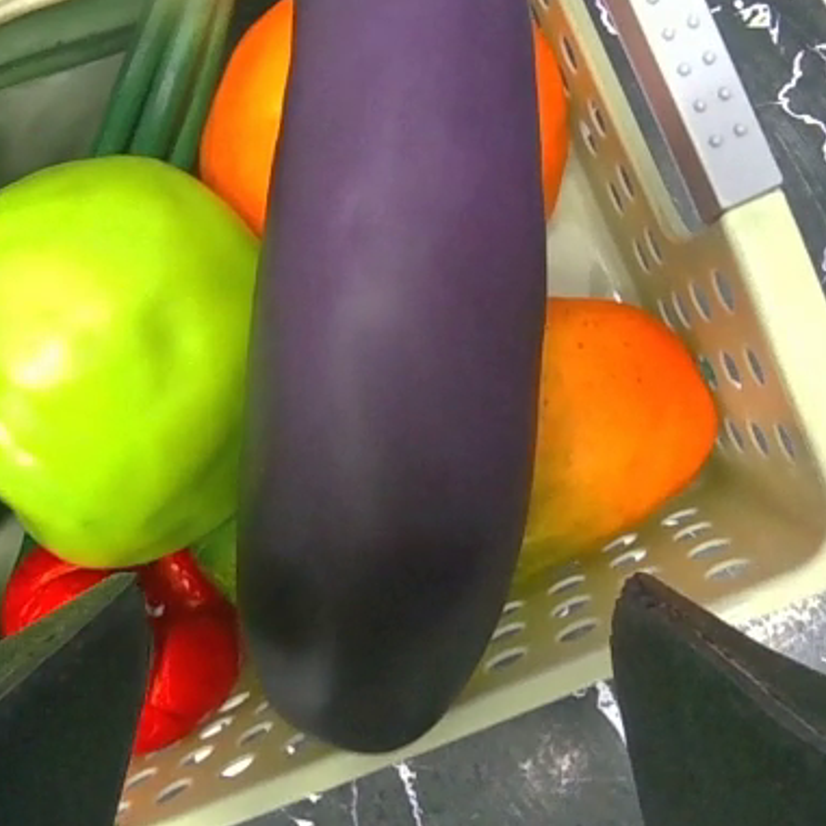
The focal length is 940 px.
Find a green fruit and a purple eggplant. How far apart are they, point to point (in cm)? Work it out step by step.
Green fruit: pixel (72, 293), depth ≈ 15.4 cm
Purple eggplant: pixel (404, 254), depth ≈ 14.1 cm
Offset across the image ≈ 5.4 cm
Depth offset = 15.4 - 14.1 = 1.3 cm
Straight-line distance = √(offset across the image² + depth offset²) = √(5.4² + 1.3²) = 5.6 cm
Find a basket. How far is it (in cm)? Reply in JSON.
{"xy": [673, 239], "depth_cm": 18.1}
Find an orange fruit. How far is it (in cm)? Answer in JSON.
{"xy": [250, 92], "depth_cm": 19.0}
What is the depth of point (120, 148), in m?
0.20
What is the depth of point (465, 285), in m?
0.14
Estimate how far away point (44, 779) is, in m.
0.10
